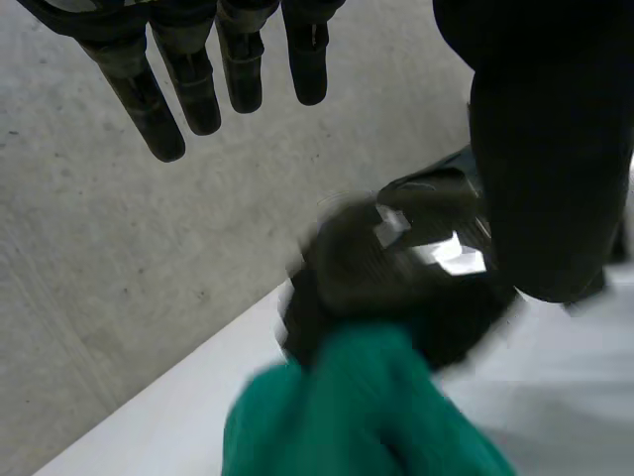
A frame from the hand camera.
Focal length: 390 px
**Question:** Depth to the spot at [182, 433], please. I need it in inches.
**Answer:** Around 17.6 in.

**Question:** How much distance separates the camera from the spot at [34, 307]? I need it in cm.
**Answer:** 53.9 cm, roughly.

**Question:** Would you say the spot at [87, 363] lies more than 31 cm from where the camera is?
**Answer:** yes

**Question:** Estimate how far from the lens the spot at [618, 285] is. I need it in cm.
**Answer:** 37.6 cm from the camera.

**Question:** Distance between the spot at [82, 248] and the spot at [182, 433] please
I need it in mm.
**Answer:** Straight line: 325 mm.

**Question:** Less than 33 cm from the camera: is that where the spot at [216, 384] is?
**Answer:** no

